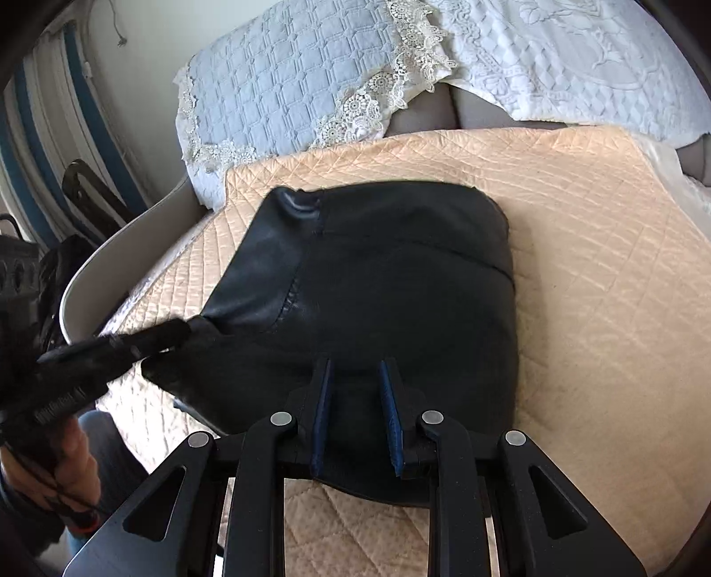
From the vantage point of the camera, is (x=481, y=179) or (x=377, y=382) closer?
(x=377, y=382)

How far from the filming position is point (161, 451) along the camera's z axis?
0.475ft

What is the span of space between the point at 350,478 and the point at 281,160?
56.2 cm

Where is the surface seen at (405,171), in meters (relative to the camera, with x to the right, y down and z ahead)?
(0.083, -0.204, 0.400)

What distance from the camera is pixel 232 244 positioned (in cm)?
39.4

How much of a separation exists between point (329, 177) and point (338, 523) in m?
0.495

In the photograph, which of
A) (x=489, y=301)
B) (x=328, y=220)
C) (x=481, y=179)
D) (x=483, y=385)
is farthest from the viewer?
(x=481, y=179)

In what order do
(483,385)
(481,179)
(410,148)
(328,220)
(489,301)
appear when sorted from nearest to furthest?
(483,385) → (489,301) → (328,220) → (481,179) → (410,148)

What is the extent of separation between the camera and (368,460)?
0.317 feet

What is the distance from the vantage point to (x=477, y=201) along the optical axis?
0.197m

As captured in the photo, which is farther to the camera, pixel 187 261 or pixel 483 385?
pixel 187 261

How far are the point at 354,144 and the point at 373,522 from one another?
532mm

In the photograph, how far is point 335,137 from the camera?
462mm

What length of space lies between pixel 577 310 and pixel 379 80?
1.562 ft

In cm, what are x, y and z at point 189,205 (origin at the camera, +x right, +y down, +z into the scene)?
(-46.8, -26.4, 64.5)

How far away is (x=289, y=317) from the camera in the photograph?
15.2cm

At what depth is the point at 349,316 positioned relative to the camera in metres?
0.145

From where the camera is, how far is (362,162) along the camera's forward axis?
0.464 metres

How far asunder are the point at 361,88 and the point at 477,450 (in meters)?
0.536

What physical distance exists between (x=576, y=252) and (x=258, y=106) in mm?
627

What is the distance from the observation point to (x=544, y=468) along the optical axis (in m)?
0.049

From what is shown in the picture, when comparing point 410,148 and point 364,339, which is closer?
point 364,339

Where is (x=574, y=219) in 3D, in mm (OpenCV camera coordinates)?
(233, -83, 211)
